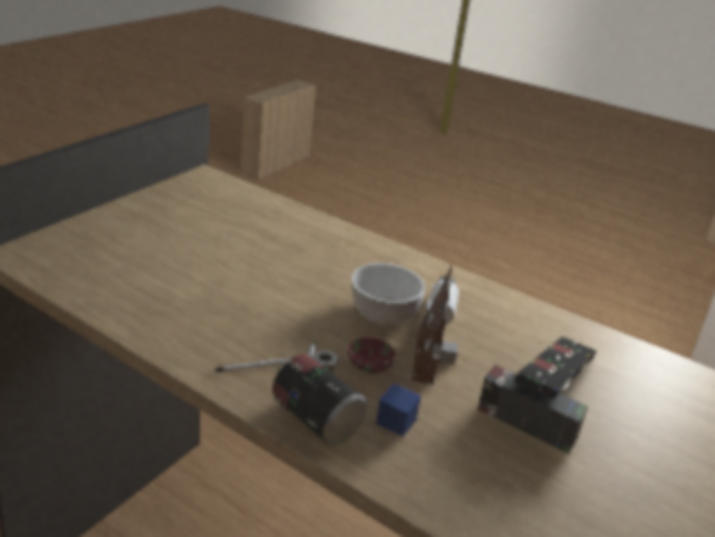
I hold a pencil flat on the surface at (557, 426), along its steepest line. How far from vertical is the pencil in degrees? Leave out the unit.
1
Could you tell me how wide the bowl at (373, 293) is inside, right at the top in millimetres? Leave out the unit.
110
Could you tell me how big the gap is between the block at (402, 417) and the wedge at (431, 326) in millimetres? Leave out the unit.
71
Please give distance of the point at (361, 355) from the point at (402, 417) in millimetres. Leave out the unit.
170
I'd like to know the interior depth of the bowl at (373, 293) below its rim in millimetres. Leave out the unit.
53
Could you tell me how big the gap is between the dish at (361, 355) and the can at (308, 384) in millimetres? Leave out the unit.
75
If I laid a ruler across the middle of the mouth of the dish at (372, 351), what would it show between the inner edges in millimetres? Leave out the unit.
68
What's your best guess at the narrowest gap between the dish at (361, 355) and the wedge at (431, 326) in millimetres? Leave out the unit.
31
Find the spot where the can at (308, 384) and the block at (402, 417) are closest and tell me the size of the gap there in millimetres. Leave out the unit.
23
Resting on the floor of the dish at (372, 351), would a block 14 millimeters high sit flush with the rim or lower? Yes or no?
yes
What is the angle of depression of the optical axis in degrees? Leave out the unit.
30
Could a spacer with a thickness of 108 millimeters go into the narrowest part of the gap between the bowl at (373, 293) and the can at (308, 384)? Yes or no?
yes
